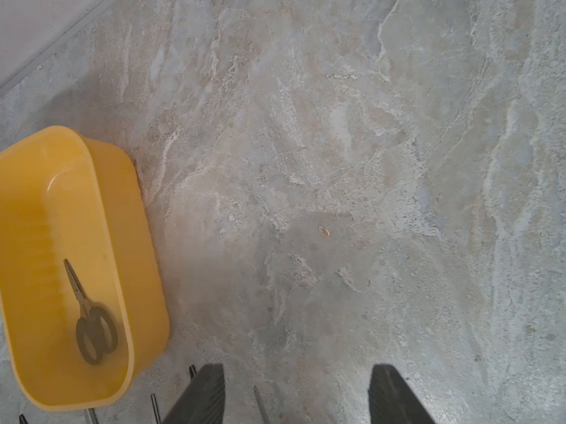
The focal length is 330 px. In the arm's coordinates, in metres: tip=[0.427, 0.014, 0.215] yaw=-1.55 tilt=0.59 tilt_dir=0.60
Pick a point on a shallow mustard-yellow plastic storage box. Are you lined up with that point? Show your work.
Shallow mustard-yellow plastic storage box: pixel (63, 206)
Going straight down, the gripper lands at: (380, 257)
Error right in the picture ≈ -0.374 m
Error up in the picture ≈ 0.037 m
Picture right, in the arm's axes = (cos(yaw), sin(yaw)) = (cos(-1.55), sin(-1.55)) = (0.021, -1.000)
Picture up, in the arm's axes = (-sin(yaw), cos(yaw)) = (1.000, 0.021)
Move = error right × picture right + error up × picture up = -0.374 × (0.021, -1.000) + 0.037 × (1.000, 0.021) = (0.029, 0.375) m
Target = tip + move = (0.427, 0.014) + (0.029, 0.375) = (0.456, 0.389) m
Length of the move = √(0.029² + 0.375²) = 0.376 m
Lined up (within 0.02 m)? 0.376 ≥ 0.02, so no
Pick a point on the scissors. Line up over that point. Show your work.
Scissors: pixel (96, 335)
Going straight down, the gripper lands at: (380, 257)
Error right in the picture ≈ -0.318 m
Error up in the picture ≈ -0.101 m
Picture right, in the arm's axes = (cos(yaw), sin(yaw)) = (cos(-1.55), sin(-1.55)) = (0.021, -1.000)
Picture up, in the arm's axes = (-sin(yaw), cos(yaw)) = (1.000, 0.021)
Move = error right × picture right + error up × picture up = -0.318 × (0.021, -1.000) + (-0.101) × (1.000, 0.021) = (-0.108, 0.316) m
Target = tip + move = (0.427, 0.014) + (-0.108, 0.316) = (0.319, 0.330) m
Length of the move = √((-0.108)² + 0.316²) = 0.334 m
Lined up before moving (within 0.02 m)? 0.334 ≥ 0.02, so no
